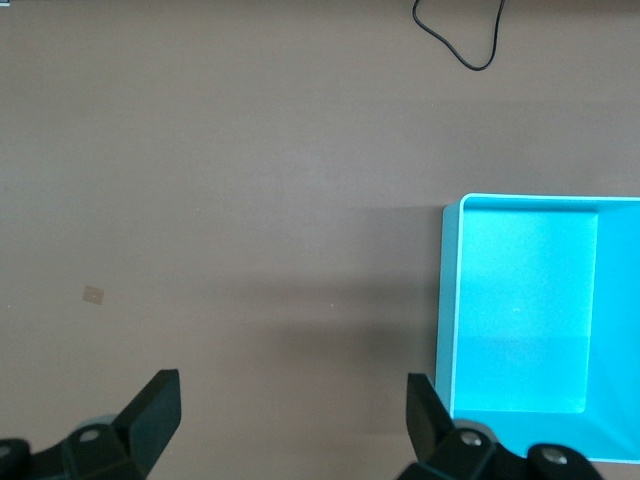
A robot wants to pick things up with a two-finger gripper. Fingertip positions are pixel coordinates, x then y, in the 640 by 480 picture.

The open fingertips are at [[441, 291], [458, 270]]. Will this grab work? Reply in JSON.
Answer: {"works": false, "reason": "finger_hits_object"}

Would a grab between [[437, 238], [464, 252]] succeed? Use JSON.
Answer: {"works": true}

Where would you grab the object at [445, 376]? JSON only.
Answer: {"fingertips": [[437, 275], [462, 285]]}

